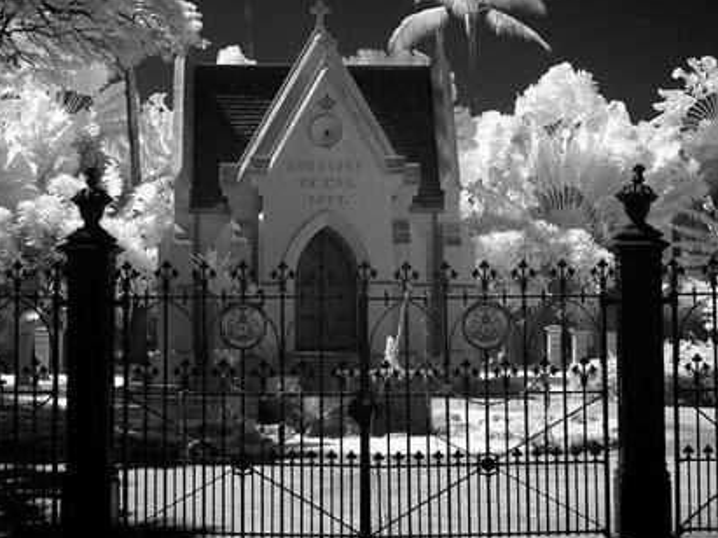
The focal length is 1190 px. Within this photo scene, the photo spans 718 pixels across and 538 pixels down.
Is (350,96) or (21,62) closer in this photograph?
(21,62)

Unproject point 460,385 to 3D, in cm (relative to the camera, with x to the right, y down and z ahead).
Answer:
(202, 232, 2386)

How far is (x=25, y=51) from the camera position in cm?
2090

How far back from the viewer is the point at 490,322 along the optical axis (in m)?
10.8

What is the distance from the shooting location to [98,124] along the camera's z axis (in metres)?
56.4

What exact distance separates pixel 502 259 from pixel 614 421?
2111 cm

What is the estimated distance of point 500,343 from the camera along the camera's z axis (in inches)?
429

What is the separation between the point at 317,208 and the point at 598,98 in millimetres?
36854

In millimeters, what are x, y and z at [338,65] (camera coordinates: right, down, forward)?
(-492, -4784, 28004)

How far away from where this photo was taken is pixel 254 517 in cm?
1127

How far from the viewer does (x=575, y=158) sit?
47.0m

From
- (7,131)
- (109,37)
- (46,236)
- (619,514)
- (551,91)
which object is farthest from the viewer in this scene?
(551,91)

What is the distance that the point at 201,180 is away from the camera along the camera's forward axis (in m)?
29.3

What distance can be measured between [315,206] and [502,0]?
28701 millimetres

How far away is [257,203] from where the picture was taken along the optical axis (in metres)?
27.9

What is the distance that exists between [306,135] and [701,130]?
111 feet

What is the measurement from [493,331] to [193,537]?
3194 millimetres

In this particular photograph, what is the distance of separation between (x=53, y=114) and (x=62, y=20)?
114ft

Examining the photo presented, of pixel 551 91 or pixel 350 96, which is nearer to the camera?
pixel 350 96

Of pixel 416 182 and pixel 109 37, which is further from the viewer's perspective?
pixel 416 182

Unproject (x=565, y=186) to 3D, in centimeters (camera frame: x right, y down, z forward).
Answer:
(817, -329, 4727)

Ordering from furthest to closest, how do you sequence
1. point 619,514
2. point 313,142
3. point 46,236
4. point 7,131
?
point 7,131 > point 46,236 > point 313,142 > point 619,514

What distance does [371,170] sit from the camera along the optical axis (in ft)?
91.4
